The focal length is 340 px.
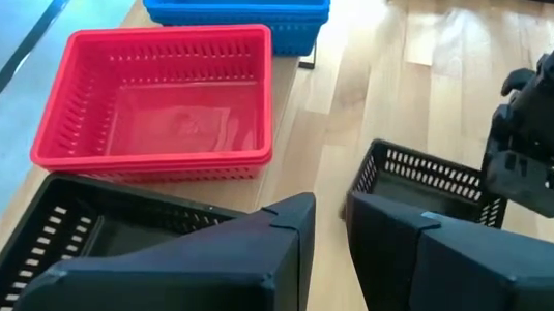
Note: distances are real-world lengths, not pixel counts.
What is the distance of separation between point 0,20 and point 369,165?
2062mm

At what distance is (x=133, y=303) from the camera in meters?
0.04

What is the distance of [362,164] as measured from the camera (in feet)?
1.39

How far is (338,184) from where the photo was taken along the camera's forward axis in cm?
45.3

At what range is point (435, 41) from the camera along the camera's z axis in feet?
1.90

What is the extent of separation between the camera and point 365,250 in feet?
0.27

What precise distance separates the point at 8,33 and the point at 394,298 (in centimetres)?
214.7

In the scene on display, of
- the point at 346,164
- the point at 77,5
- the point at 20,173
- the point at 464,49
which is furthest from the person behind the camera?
the point at 77,5

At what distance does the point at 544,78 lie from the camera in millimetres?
268

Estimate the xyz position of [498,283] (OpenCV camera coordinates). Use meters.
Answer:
(0.025, 0.015, 0.036)

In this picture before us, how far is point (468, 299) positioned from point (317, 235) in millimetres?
389

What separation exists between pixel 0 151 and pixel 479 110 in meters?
1.62

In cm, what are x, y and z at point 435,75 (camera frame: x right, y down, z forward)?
(26.4, -13.3, 53.9)

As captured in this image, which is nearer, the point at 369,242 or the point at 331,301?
the point at 369,242

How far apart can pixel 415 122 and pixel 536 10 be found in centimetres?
39.7

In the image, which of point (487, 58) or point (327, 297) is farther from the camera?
point (487, 58)

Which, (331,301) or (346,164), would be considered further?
(346,164)

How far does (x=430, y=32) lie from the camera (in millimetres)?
590

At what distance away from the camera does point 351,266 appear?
1.318 ft

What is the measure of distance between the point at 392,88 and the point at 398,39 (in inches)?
4.62

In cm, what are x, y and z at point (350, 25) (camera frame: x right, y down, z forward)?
(13.6, -24.0, 60.6)

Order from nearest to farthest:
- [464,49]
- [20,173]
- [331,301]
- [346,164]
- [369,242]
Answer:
1. [369,242]
2. [331,301]
3. [346,164]
4. [464,49]
5. [20,173]

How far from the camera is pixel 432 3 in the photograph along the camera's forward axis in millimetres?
631
